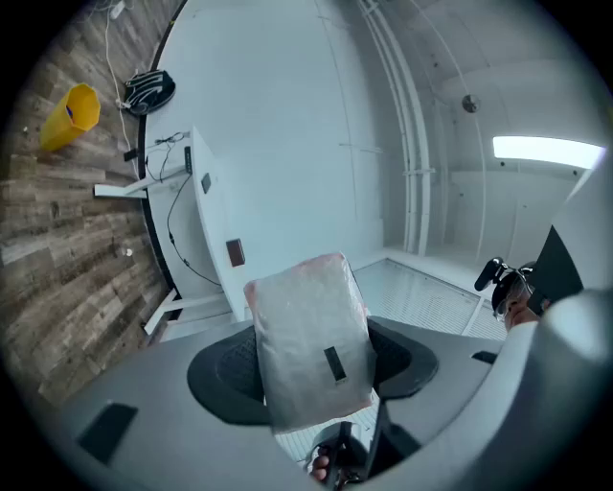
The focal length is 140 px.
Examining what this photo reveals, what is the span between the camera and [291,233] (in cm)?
159.1

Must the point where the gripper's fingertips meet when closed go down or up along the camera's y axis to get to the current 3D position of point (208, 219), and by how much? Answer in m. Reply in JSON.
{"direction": "up", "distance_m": 0.216}

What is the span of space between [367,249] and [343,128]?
1689mm

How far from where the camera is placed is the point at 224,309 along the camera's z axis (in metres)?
1.167

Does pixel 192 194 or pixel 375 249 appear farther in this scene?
pixel 375 249

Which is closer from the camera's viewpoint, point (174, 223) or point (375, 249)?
point (174, 223)

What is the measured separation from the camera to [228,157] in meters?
1.179

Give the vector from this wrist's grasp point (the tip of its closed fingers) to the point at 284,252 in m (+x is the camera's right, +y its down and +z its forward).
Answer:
(-0.278, 0.024, 1.502)

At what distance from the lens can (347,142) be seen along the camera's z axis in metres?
1.561

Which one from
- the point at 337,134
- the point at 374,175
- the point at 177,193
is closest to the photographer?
the point at 177,193

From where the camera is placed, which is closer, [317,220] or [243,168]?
[243,168]

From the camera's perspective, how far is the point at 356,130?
156.4cm

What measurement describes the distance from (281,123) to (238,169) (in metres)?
0.689

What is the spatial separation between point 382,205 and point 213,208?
2108 millimetres

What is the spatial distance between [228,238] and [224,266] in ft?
1.402

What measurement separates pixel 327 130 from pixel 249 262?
1.771 metres

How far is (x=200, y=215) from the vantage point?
0.685 metres

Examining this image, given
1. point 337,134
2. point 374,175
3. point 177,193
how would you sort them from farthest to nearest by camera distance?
point 374,175, point 337,134, point 177,193

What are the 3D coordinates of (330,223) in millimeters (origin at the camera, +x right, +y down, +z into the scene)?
(268, -268, 1734)

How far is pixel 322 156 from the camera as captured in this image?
1.507 meters

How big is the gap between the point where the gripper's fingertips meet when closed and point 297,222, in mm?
1518

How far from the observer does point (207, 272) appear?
130.7 cm

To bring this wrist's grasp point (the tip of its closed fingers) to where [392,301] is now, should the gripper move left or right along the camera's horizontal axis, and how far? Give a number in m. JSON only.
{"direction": "right", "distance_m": 0.712}

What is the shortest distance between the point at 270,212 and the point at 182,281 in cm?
120.8

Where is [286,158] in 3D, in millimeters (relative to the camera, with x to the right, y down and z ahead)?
(-234, -925, 1385)

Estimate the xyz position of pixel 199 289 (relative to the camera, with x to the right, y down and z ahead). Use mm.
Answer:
(-1174, 466, 1303)

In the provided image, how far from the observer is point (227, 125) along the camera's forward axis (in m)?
1.083
